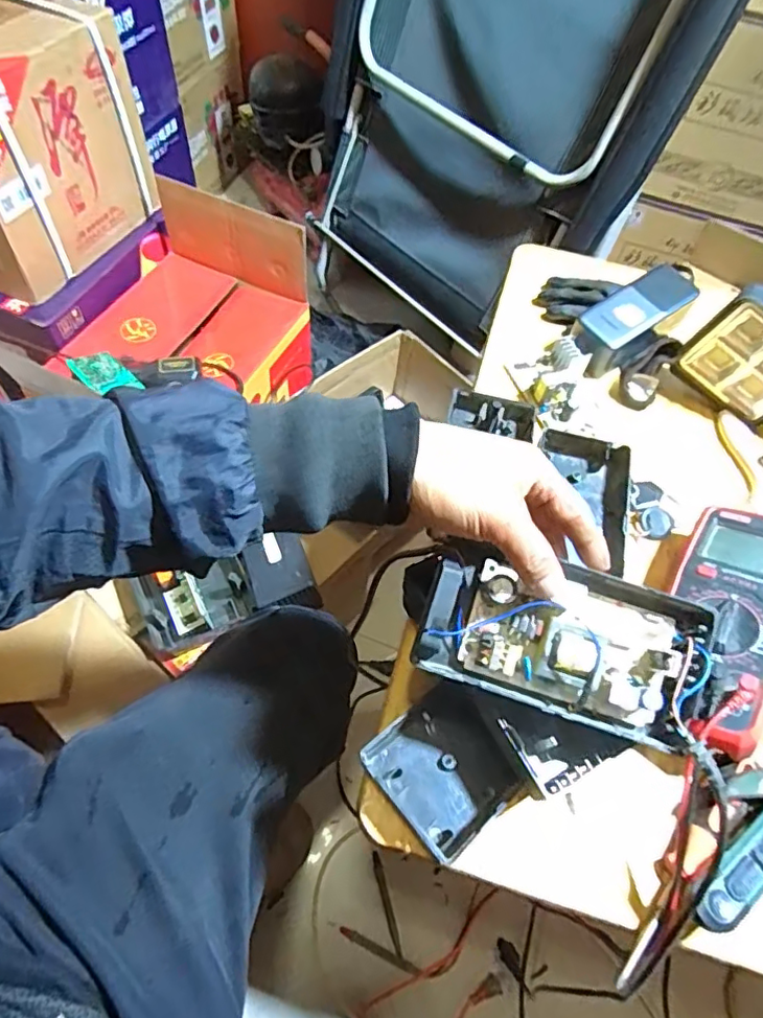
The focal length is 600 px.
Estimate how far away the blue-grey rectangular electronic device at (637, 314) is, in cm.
61.0
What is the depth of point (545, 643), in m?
0.34
